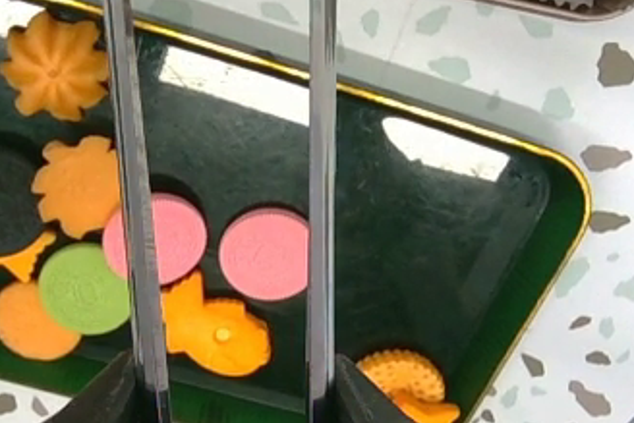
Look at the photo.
[request] So, is the green round currently right of my fingers?
[1] Yes
[2] No
[reply] [2] No
[request] Does the orange fish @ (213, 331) need to move down or up in the image so that it reaches the pink cookie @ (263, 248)?
[1] up
[2] down
[reply] [1] up
[request] To back the gripper away from the orange fish along the image's horizontal axis, should it move left or right?
[1] right
[2] left
[reply] [1] right
[request] Someone wants to drag the green round to the pink cookie. Do they drag it right or left in the picture?
[1] right
[2] left
[reply] [1] right
